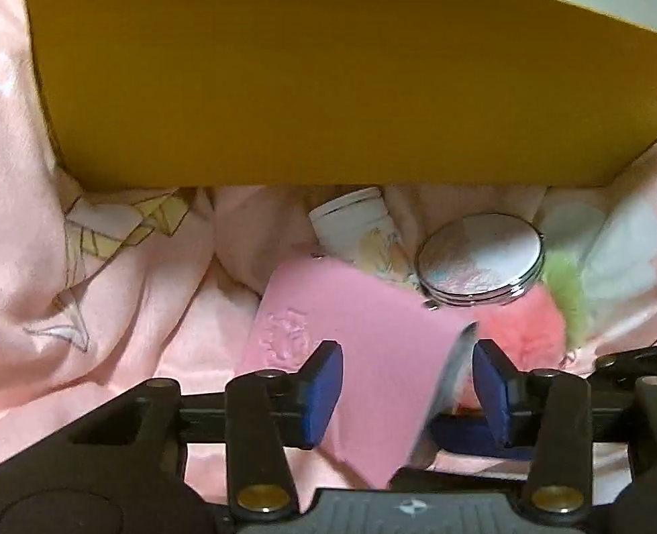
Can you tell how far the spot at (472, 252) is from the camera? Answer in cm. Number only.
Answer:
25.8
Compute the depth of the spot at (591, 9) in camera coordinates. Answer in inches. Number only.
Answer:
5.5
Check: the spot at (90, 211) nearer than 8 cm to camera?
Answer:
No
